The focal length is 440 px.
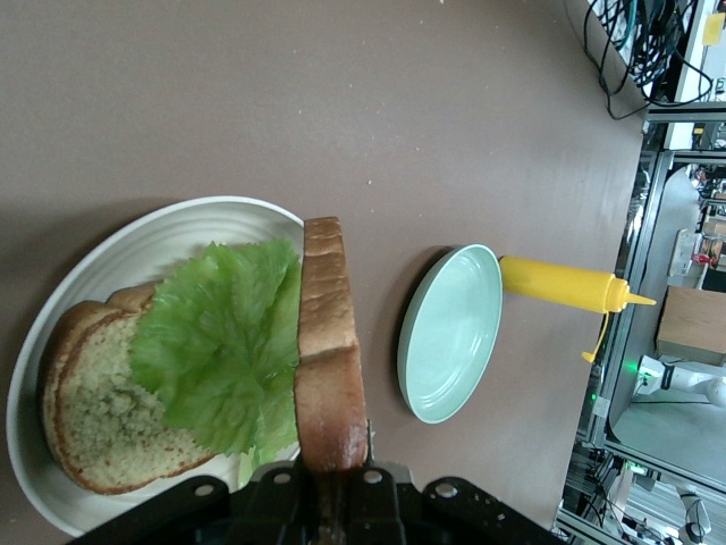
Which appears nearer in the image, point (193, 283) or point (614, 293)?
point (193, 283)

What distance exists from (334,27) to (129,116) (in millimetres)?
158

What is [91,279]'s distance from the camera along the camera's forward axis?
20.5cm

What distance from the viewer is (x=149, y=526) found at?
9.7 cm

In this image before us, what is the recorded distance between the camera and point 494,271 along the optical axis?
53.0cm

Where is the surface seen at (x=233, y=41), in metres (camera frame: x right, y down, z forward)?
(-0.075, -0.133, 0.246)

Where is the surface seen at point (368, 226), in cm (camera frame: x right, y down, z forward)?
(0.1, -4.3, 37.1)

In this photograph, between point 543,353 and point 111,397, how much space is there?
80.6 cm

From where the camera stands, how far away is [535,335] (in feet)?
2.621

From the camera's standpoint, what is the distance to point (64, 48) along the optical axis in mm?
189

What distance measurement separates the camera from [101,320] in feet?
0.669

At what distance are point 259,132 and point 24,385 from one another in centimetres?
18.0

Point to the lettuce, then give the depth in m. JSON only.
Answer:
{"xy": [220, 340], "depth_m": 0.236}

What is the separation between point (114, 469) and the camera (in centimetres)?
22.8

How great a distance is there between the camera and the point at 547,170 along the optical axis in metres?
0.672

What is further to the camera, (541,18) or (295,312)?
(541,18)

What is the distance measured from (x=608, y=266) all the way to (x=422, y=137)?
39.11 inches

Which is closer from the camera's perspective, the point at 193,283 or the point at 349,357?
the point at 349,357
